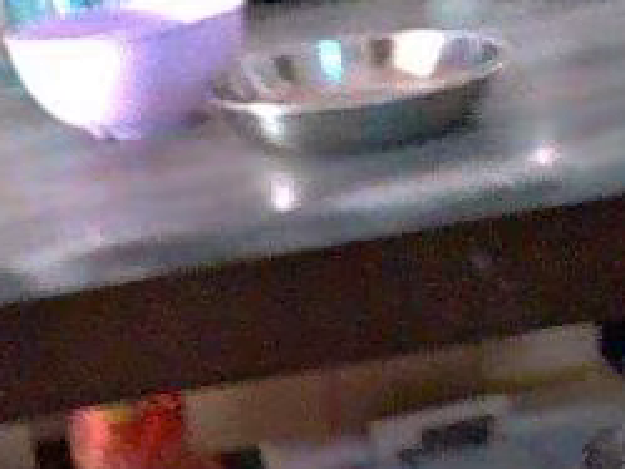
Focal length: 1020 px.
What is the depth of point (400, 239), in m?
0.430
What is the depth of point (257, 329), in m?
0.454
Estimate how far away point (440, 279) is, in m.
0.447
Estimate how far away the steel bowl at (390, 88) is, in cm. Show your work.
Real size ≈ 12.9 cm
Endpoints: (217, 108), (489, 77)
Size in the image = √((489 − 217)² + (108 − 77)²) = 274 px
Depth = focal length × real size ÷ size in the image = 1020 × 12.9 ÷ 274 = 48.0 cm
